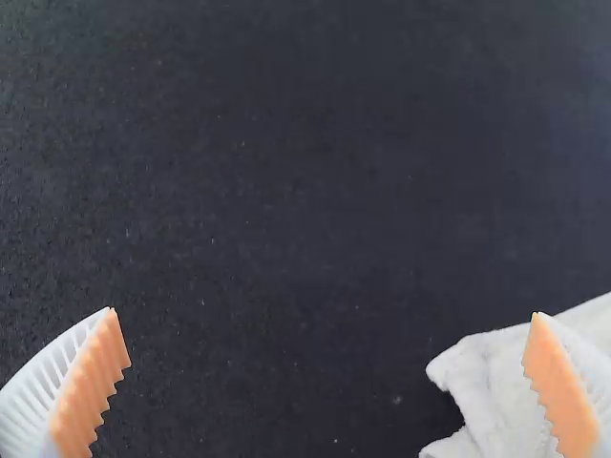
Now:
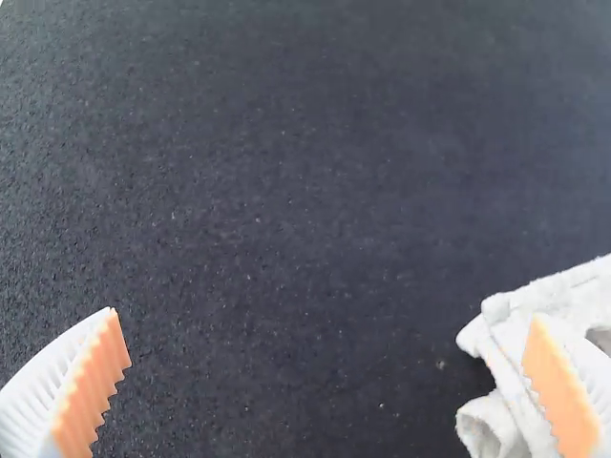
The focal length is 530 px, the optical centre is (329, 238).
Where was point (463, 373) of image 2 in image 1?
[420, 409]
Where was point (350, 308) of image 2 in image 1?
[307, 339]
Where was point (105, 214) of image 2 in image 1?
[60, 227]
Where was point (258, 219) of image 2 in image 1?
[213, 240]
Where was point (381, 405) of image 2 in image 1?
[336, 441]
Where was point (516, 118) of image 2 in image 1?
[488, 136]
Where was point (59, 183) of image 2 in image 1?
[15, 192]
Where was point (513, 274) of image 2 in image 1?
[474, 304]
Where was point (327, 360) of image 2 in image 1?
[282, 392]
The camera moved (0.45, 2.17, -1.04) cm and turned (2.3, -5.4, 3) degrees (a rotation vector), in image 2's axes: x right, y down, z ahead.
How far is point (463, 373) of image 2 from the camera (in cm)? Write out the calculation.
In image 1: (420, 409)
Lens distortion: too large to triangulate
Estimated depth ≈ 23.6 cm
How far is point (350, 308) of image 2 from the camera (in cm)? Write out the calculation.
In image 1: (307, 339)
Lens distortion: small
Without the rotation = (307, 339) rotated by (-2.3, 5.4, -3) degrees = (363, 361)
Shift in y = 361 - 308 = 53 px
Pixels from centre = 361 - 238 = 123 px
Depth = (focal length · move down - pixels from centre · move ahead) / shift = (530 · 2.17 - 123 · (-1.04)) / 53 = (1150.1 - (-127.92)) / 53 = 1278.02 / 53 = 24.1 cm
